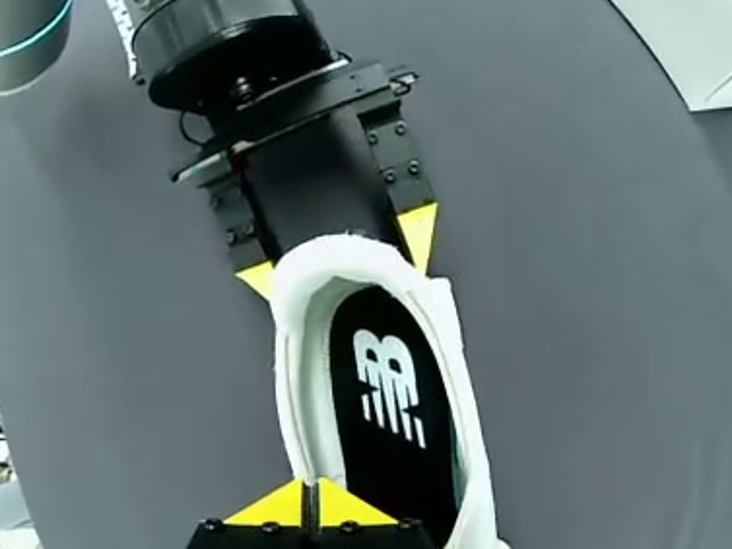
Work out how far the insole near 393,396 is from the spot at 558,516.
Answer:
149 millimetres
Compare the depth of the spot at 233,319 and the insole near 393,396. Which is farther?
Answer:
The spot at 233,319
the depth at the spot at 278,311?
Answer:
141 millimetres
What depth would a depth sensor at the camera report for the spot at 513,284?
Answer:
237 millimetres
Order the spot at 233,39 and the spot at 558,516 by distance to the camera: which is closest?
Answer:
The spot at 233,39
